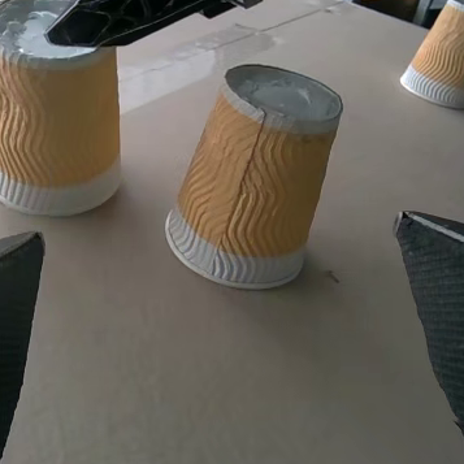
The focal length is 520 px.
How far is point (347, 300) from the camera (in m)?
0.235
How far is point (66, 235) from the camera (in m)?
0.235
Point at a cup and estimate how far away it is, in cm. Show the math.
Position in the image: (239, 221)
Endpoints: (223, 284), (278, 69)
Size in pixels = √((278 - 223)² + (284 - 69)²) = 222 px
Physical size ≈ 9.6 cm
Depth = focal length · physical size / size in pixels = 520 · 9.6 / 222 = 22.5 cm
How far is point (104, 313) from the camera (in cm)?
20.3
